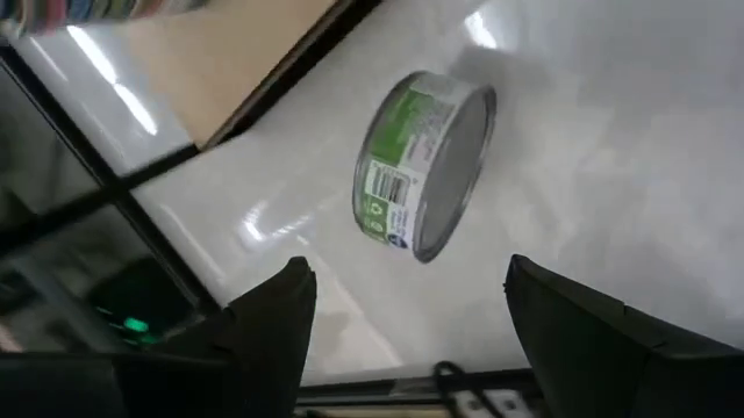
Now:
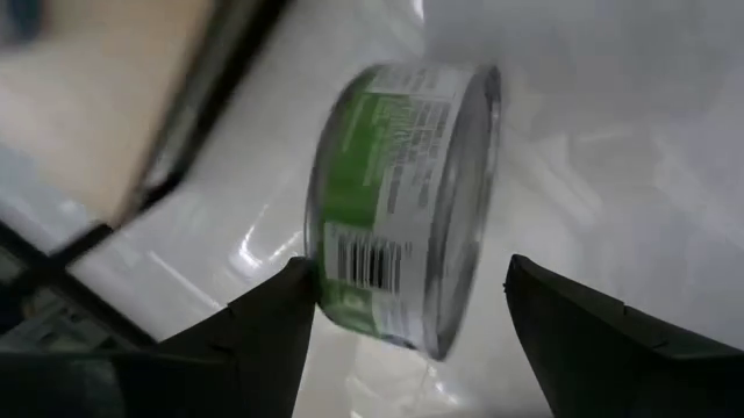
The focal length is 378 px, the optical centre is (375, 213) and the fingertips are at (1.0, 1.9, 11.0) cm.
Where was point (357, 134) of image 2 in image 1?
[399, 113]
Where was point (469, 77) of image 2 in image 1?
[469, 93]
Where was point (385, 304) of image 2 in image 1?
[395, 213]
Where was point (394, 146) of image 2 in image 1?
[418, 124]
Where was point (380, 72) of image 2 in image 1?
[420, 78]
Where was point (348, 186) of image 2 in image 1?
[388, 141]
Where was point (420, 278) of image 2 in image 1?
[417, 199]
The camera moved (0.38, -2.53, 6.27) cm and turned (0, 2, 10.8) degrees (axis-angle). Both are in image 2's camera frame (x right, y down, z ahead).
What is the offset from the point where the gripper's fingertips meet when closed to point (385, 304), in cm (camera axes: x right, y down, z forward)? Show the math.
In image 1: (395, 213)
Lens distortion: small
Corrected for the turn = (395, 213) rotated by (0, -2, -10.8) degrees = (382, 210)
Parallax in y = 210 - 304 = -94 px
Pixels from centre = 210 - 213 = -3 px
Depth = (focal length * move down - pixels from centre * move ahead) / parallax = (378 * (-2.53) - (-3) * 6.27) / (-94) = (-956.34 - (-18.81)) / (-94) = -937.53 / (-94) = 10.0 cm
Right of the camera = (x - centre x) * depth / focal length = (385 - 375) * 10.0 / 378 = 0.3 cm
Down from the camera = (y - centre y) * depth / focal length = (304 - 213) * 10.0 / 378 = 2.4 cm
From the fingertips = (right, down, depth) - fingertips = (0.3, 2.4, 10.0) - (1.0, 1.9, 11.0) = (-0.7, 0.5, -1.0) cm
Between the fingers? yes
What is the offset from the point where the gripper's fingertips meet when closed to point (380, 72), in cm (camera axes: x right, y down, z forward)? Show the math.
In image 1: (420, 78)
Lens distortion: small
Corrected for the turn = (420, 78) rotated by (0, -2, -10.8) degrees = (381, 74)
Parallax in y = 74 - 72 = 2 px, too small to triangulate
Estimated depth ~ 10.4 cm
Right of the camera = (x - centre x) * depth / focal length = (380 - 375) * 10.4 / 378 = 0.1 cm
Down from the camera = (y - centre y) * depth / focal length = (72 - 213) * 10.4 / 378 = -3.9 cm
From the fingertips = (right, down, depth) - fingertips = (0.1, -3.9, 10.4) - (1.0, 1.9, 11.0) = (-0.9, -5.8, -0.6) cm
Between the fingers? no
